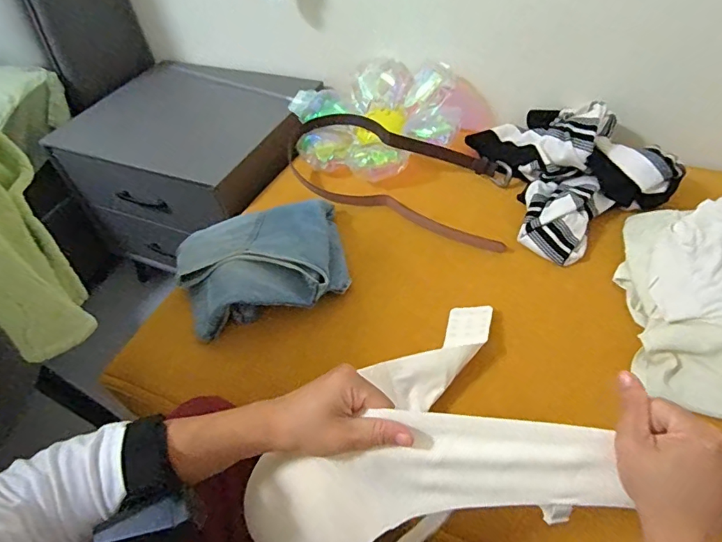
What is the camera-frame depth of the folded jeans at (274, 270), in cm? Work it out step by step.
Opposite edges: (179, 286), (338, 232)
Physical size across the view: about 24.7 cm
Size in pixels = sqrt((338 - 179)^2 + (286 - 232)^2) = 168 px
Focal length: about 480 px
Depth = focal length * physical size / size in pixels = 480 * 24.7 / 168 = 70.6 cm
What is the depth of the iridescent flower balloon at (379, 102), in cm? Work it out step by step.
Opposite edges: (297, 151), (457, 78)
Physical size across the view: about 33.1 cm
Size in pixels = sqrt((457 - 297)^2 + (151 - 78)^2) = 176 px
Depth = focal length * physical size / size in pixels = 480 * 33.1 / 176 = 90.3 cm
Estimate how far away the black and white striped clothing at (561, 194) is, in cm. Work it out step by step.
Opposite edges: (517, 241), (674, 157)
Physical size across the view: about 28.5 cm
Size in pixels = sqrt((674 - 517)^2 + (241 - 157)^2) = 178 px
Depth = focal length * physical size / size in pixels = 480 * 28.5 / 178 = 76.9 cm
